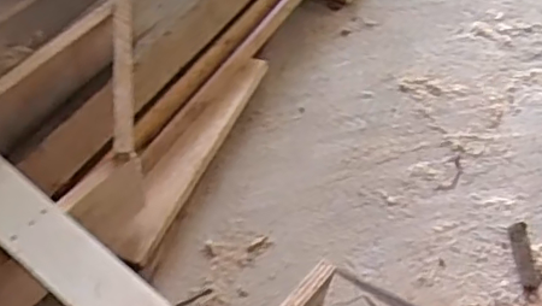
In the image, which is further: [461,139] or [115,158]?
[461,139]

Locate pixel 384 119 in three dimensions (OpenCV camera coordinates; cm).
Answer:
(16.8, -4.9, 101.4)

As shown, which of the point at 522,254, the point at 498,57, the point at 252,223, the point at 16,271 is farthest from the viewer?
the point at 498,57

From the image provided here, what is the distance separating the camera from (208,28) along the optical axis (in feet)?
3.647

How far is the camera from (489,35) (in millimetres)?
1114

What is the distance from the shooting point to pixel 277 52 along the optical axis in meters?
1.087

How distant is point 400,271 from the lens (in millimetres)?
837

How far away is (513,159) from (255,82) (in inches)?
15.37

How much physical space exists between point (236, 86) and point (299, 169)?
0.536 feet

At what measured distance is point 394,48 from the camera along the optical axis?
1.111 m

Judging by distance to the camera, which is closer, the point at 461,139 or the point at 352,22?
the point at 461,139

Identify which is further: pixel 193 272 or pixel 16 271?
pixel 193 272

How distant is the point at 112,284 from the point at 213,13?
538mm

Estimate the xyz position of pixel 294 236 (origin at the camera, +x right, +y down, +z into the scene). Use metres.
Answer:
(0.031, 0.109, 0.889)

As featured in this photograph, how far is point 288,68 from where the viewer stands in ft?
3.557

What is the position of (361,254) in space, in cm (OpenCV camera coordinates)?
(11.5, 12.8, 86.1)

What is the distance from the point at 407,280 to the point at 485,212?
14.7 centimetres

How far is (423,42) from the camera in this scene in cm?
112.0

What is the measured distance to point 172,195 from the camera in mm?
907

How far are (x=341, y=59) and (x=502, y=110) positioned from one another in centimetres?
26.3

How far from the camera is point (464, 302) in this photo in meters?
0.806

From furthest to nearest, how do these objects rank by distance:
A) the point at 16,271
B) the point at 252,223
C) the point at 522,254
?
the point at 252,223 > the point at 522,254 > the point at 16,271

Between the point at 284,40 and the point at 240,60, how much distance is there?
0.095 meters
